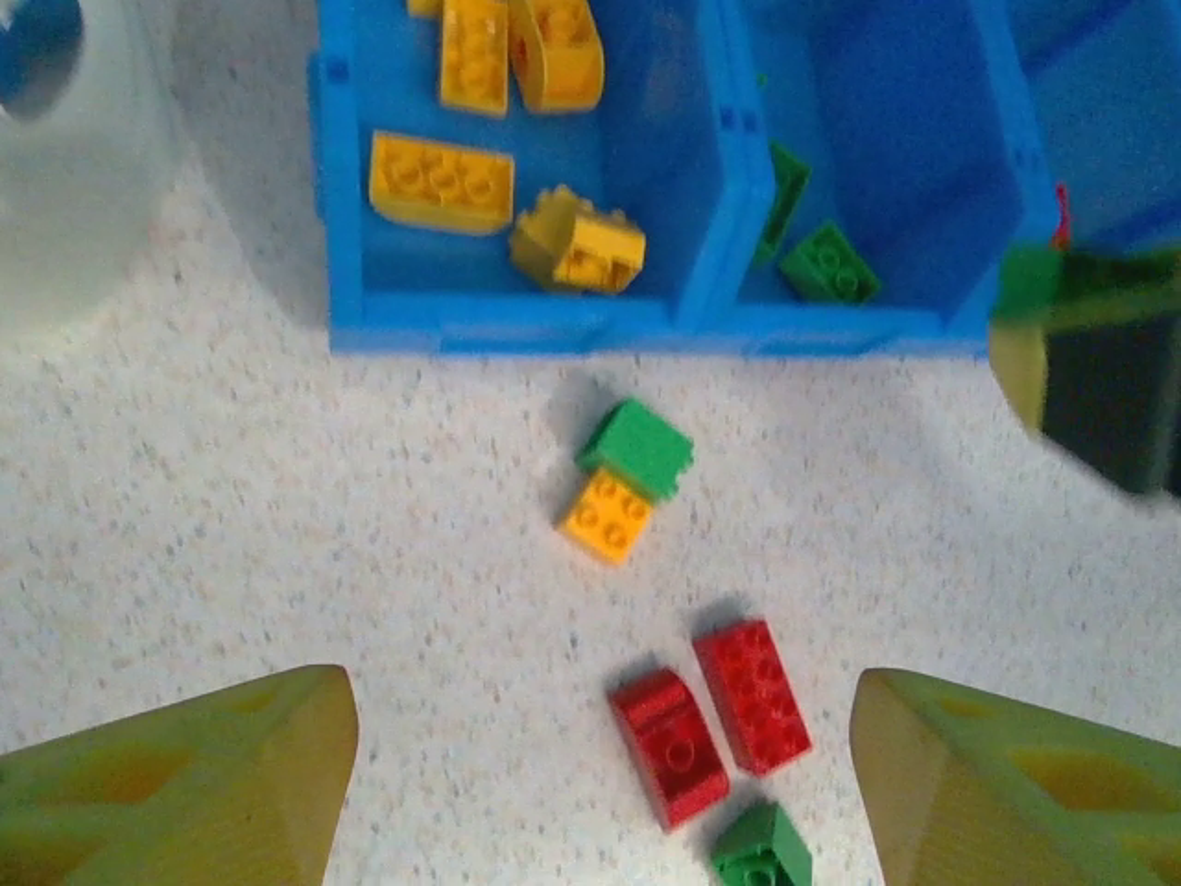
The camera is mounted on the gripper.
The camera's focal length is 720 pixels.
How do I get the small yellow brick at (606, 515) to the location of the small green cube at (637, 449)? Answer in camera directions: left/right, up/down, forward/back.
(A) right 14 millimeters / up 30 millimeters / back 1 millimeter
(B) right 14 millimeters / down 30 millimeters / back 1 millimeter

A

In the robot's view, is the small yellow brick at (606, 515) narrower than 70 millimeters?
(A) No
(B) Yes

B

